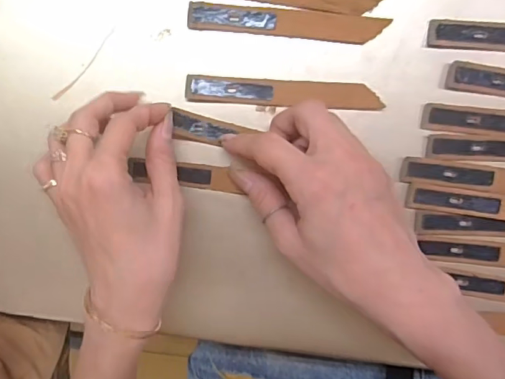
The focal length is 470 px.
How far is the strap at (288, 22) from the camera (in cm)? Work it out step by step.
Opposite edges: (187, 14), (382, 32)
Physical size ≈ 12.5 cm
Size in the image = √((382 − 187)² + (32 − 14)²) = 196 px
Distance = focal length × physical size ÷ size in the image = 470 × 12.5 ÷ 196 = 30.0 cm
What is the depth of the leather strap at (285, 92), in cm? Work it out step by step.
Opposite edges: (185, 88), (379, 98)
Physical size ≈ 12.7 cm
Size in the image = √((379 − 185)² + (98 − 88)²) = 194 px
Distance = focal length × physical size ÷ size in the image = 470 × 12.7 ÷ 194 = 30.8 cm
